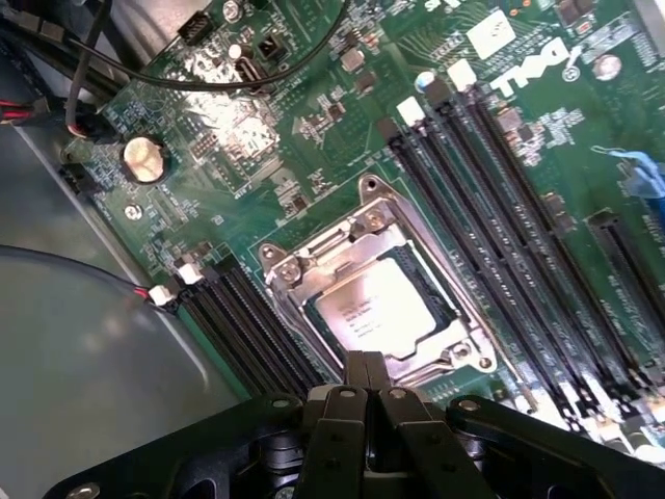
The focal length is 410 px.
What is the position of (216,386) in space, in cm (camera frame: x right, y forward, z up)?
(-6.0, 21.2, -6.9)

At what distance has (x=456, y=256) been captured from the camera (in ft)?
0.562

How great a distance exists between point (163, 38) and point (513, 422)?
204 millimetres

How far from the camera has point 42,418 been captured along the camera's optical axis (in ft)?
0.451

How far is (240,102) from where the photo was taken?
17.4cm

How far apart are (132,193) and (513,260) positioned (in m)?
0.177

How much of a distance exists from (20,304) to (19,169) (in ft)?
0.218

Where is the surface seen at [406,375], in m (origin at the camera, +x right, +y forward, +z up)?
(0.035, 0.189, -0.056)

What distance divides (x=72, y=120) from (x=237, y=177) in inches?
2.68

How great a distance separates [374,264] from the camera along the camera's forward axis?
0.575 feet

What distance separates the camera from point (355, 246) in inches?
6.87

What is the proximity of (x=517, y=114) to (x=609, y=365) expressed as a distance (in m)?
0.112

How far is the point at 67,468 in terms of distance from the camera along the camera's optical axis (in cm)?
13.6

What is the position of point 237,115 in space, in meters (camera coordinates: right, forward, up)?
(-0.041, 0.176, 0.060)

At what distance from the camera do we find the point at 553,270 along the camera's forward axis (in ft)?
0.540

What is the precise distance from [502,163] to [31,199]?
0.652 ft

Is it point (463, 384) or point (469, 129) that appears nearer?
point (469, 129)

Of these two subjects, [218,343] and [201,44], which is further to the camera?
[218,343]

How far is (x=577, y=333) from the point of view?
0.170m

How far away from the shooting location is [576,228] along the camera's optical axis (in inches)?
6.37

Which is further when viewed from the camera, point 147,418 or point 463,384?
point 463,384
